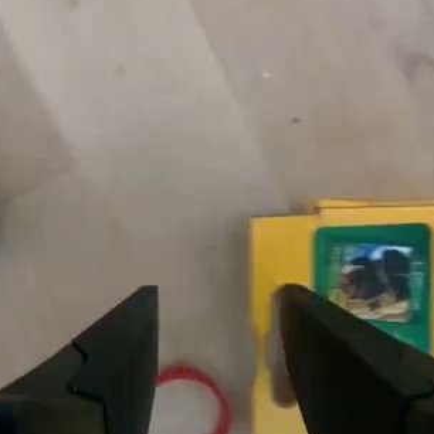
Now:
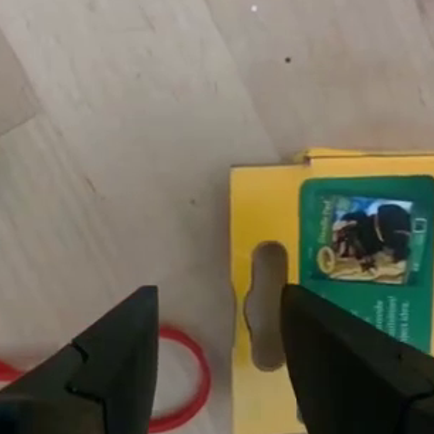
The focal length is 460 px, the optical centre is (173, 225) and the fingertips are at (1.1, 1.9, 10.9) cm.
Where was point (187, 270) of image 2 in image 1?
[207, 313]
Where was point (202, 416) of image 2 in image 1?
out of view
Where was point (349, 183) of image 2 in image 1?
[355, 231]
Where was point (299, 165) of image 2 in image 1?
[311, 215]
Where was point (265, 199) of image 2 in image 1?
[282, 246]
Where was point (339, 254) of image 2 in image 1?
[349, 296]
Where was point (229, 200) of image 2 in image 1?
[249, 248]
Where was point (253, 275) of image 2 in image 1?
[272, 317]
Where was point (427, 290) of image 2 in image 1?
[427, 326]
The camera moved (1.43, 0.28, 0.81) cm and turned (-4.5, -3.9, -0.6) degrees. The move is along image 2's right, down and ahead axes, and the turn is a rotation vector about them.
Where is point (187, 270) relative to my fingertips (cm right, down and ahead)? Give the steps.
Match in image 1: (207, 313)
Lens distortion: small
Without the rotation = (207, 313) rotated by (4.5, 3.9, 0.6) degrees = (237, 277)
Disparity in x = 237 - 187 = 50 px
Pixels from centre = 237 - 173 = 64 px
Depth = (focal length * move right - pixels from centre * move ahead) / disparity = (460 * 1.43 - 64 * 0.81) / 50 = (657.8 - 51.84) / 50 = 605.96 / 50 = 12.1 cm
Right of the camera = (x - centre x) * depth / focal length = (187 - 173) * 12.1 / 460 = 0.4 cm
Down from the camera = (y - centre y) * depth / focal length = (270 - 225) * 12.1 / 460 = 1.2 cm
Offset = (right, down, depth) - fingertips = (0.4, 1.2, 12.1) - (1.1, 1.9, 10.9) = (-0.7, -0.7, 1.2) cm
Would the fingertips close on that exact spot? maybe
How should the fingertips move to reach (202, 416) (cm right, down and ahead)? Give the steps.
Match in image 1: out of view, so can't triangulate
Depth ~ 12.5 cm
Right of the camera = (x - centre x) * depth / focal length = (202 - 173) * 12.5 / 460 = 0.8 cm
Down from the camera = (y - centre y) * depth / focal length = (416 - 225) * 12.5 / 460 = 5.2 cm
Offset = (right, down, depth) - fingertips = (0.8, 5.2, 12.5) - (1.1, 1.9, 10.9) = (-0.3, 3.3, 1.6) cm
Would the fingertips close on that exact spot? no
